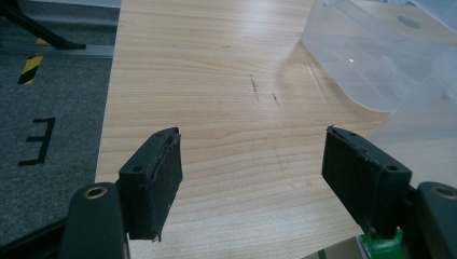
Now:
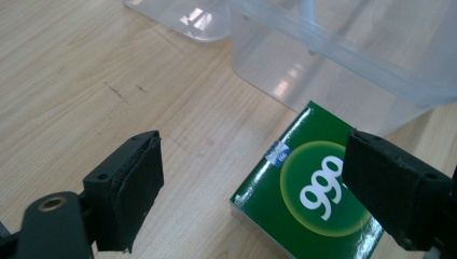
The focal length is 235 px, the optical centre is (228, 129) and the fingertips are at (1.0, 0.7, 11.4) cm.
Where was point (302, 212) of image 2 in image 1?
out of view
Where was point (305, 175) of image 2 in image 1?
out of view
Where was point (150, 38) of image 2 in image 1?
[305, 72]
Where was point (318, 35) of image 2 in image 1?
out of view
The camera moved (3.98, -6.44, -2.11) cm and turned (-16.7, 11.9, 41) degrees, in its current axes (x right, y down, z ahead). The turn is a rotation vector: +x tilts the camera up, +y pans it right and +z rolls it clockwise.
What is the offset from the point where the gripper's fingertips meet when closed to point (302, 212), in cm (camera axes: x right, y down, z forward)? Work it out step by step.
Match in image 1: out of view, so can't triangulate
Depth ≈ 13.0 cm
Right of the camera = (x − centre x) × depth / focal length = (302 − 228) × 13.0 / 235 = 4.1 cm
Down from the camera = (y − centre y) × depth / focal length = (212 − 129) × 13.0 / 235 = 4.6 cm
From the fingertips = (right, down, depth) − fingertips = (4.1, 4.6, 13.0) − (1.0, 0.7, 11.4) = (3.1, 3.9, 1.6) cm
Between the fingers? no
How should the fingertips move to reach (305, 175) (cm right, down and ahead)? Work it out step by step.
Match in image 1: out of view, so can't triangulate
Depth ≈ 13.8 cm
Right of the camera = (x − centre x) × depth / focal length = (305 − 228) × 13.8 / 235 = 4.5 cm
Down from the camera = (y − centre y) × depth / focal length = (175 − 129) × 13.8 / 235 = 2.7 cm
From the fingertips = (right, down, depth) − fingertips = (4.5, 2.7, 13.8) − (1.0, 0.7, 11.4) = (3.5, 2.0, 2.4) cm
Between the fingers? no
